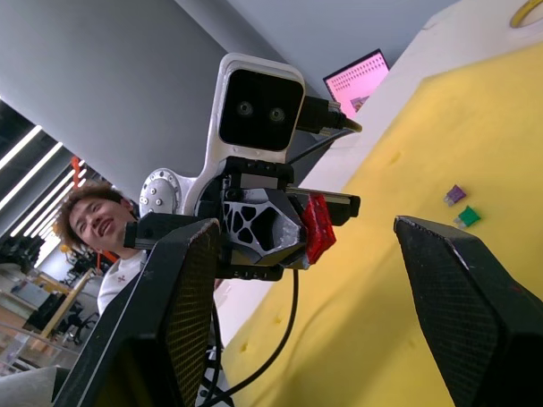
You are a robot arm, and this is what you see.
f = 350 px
farther-by the green fuse at (468, 216) vs the red fuse at (318, 228): 16.6 cm
farther-by the point at (505, 32) vs the purple fuse at (454, 195): 16.8 cm
farther-by the point at (275, 351) vs the point at (237, 199): 17.8 cm
far object the point at (295, 338) vs the point at (457, 199): The point at (295, 338)
the point at (194, 246) distance to camera: 7.8 cm
depth to the point at (262, 166): 19.7 cm
